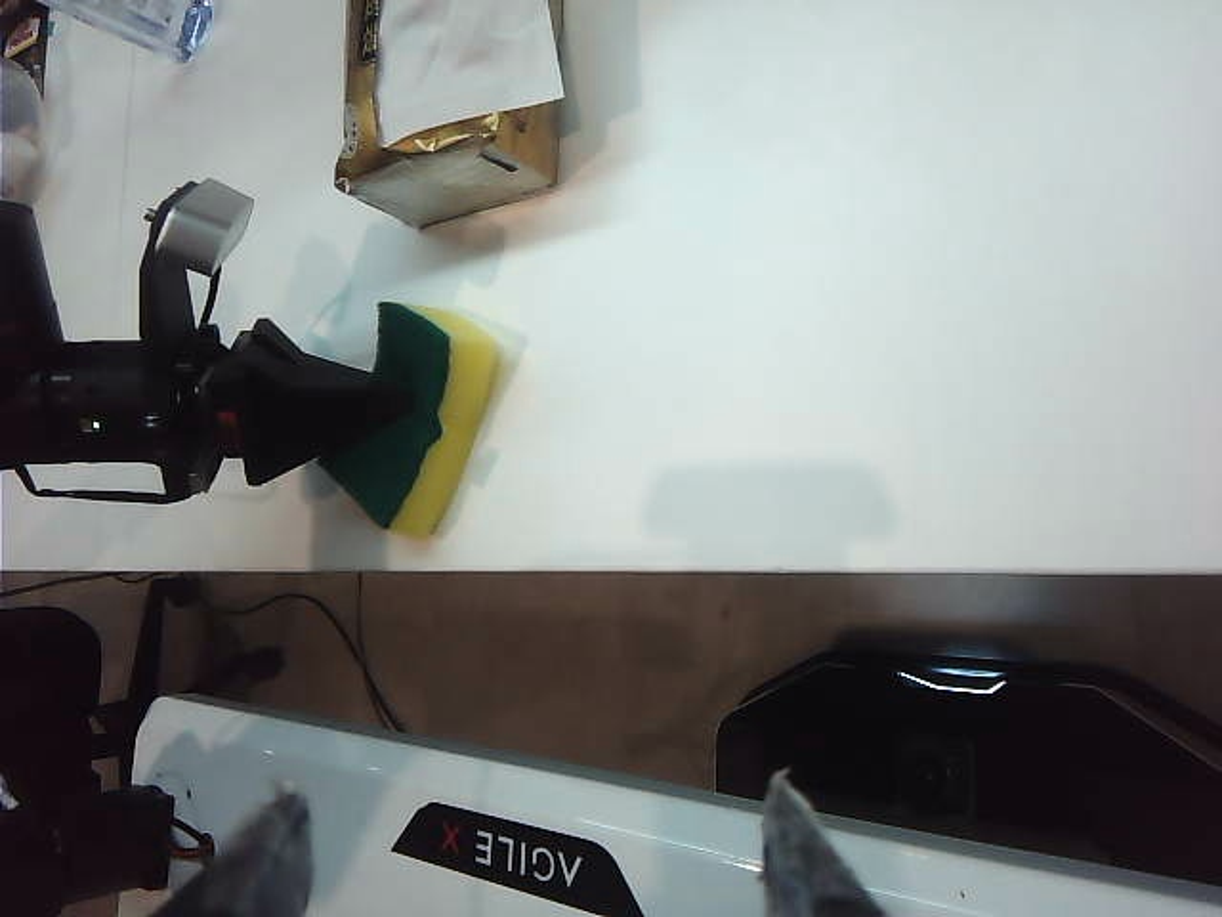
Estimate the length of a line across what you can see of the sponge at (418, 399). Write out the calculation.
Physical size ≈ 11.1 cm
Opposite edges: (373, 520), (452, 313)
Size in the image = √((452 − 373)² + (520 − 313)²) = 222 px
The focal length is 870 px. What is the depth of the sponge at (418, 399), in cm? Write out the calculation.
Distance = focal length × physical size ÷ size in the image = 870 × 11.1 ÷ 222 = 43.5 cm
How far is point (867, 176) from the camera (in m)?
0.312
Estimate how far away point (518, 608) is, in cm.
135.0
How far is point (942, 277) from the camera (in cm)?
29.2
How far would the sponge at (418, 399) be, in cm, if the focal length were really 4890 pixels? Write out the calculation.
Distance = focal length × physical size ÷ size in the image = 4890 × 11.1 ÷ 222 = 244.5 cm
